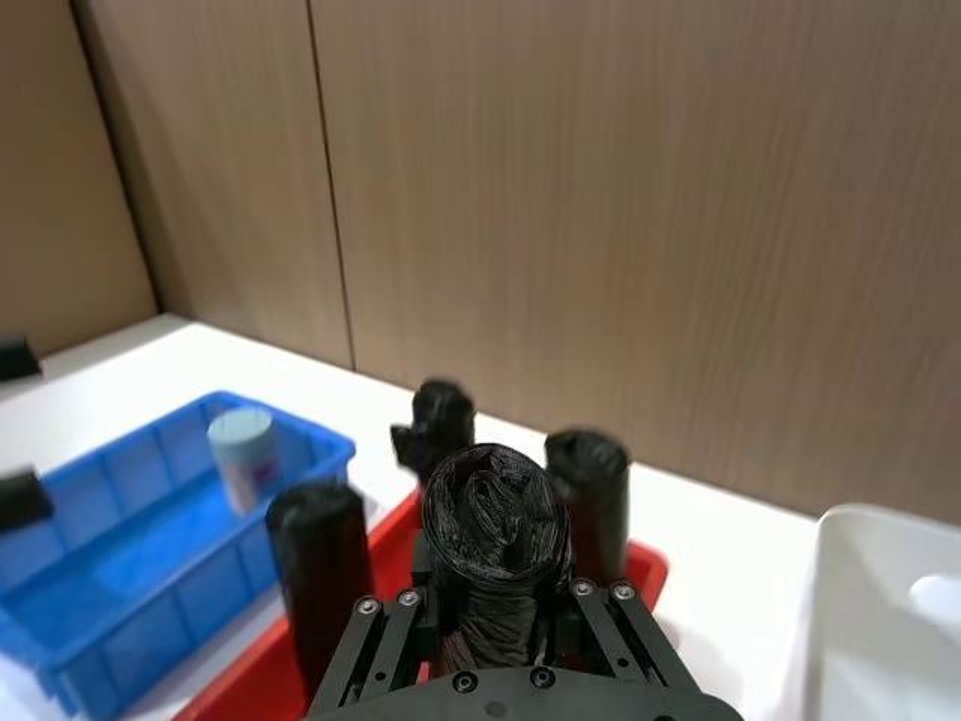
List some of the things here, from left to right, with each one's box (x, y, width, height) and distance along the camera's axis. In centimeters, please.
blue plastic basket: [0, 392, 354, 329]; 45.7 cm
red plastic basket: [174, 494, 494, 227]; 30.8 cm
white plastic bin: [802, 505, 159, 216]; 35.0 cm

